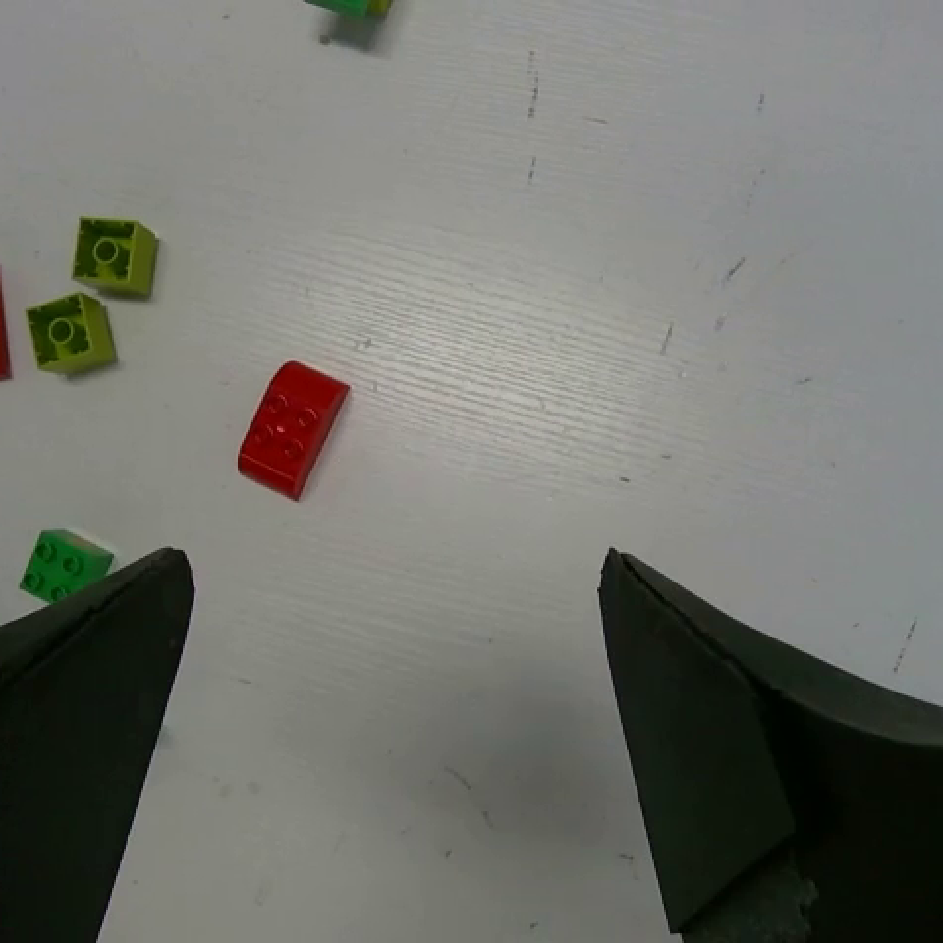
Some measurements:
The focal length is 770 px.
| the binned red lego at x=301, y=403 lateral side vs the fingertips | left |
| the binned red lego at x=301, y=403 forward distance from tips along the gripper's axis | 0.178 m |
